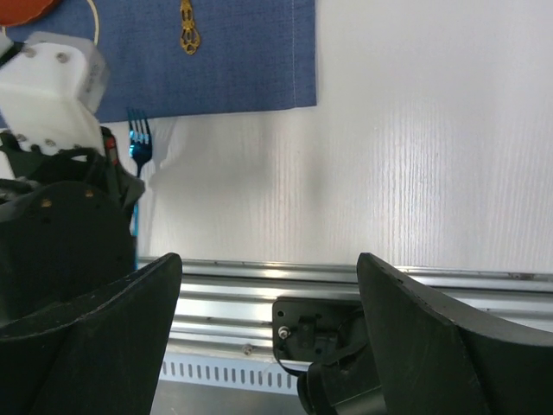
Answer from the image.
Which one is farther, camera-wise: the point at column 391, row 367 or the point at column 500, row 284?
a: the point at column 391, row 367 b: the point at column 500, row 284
b: the point at column 500, row 284
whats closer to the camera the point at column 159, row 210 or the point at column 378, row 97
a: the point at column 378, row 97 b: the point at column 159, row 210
a: the point at column 378, row 97
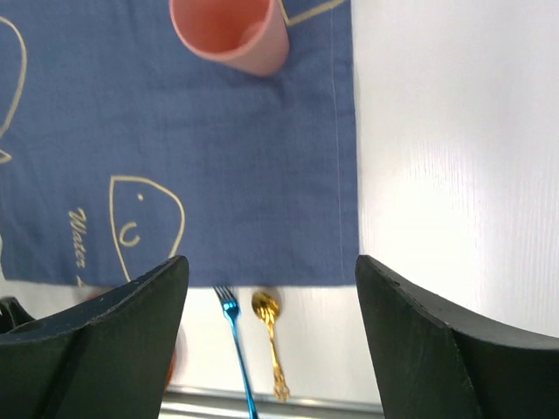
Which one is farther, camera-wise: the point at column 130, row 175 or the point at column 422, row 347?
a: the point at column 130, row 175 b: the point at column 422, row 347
a: the point at column 130, row 175
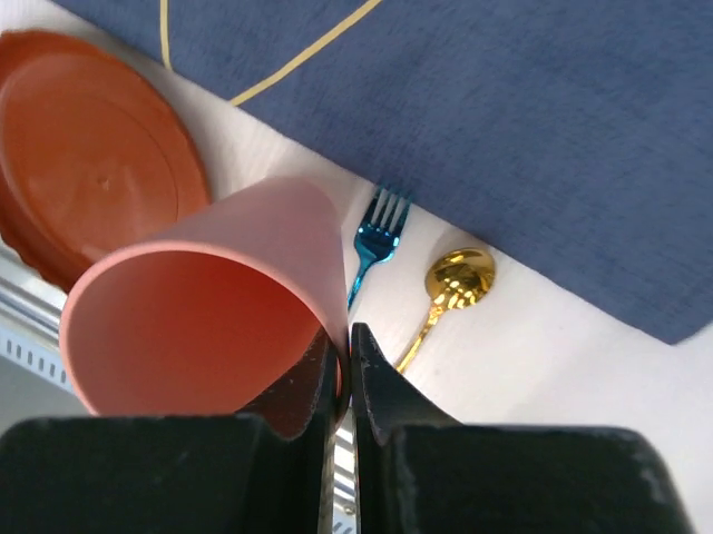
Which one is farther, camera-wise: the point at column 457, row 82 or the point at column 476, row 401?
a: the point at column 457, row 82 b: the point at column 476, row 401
b: the point at column 476, row 401
